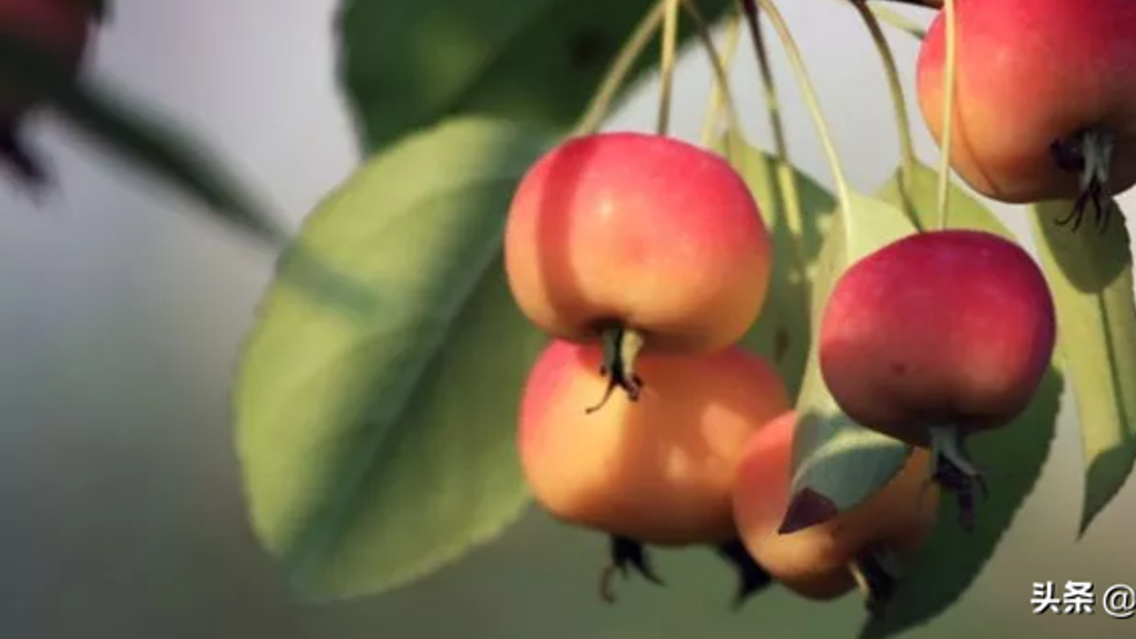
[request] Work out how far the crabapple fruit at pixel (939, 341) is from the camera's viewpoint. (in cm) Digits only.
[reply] 27.6
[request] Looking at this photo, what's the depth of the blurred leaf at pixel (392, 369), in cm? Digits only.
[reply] 35.0
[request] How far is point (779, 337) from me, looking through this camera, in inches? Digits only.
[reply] 13.6
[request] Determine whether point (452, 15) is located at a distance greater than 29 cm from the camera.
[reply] Yes
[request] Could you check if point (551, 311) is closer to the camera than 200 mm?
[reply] No
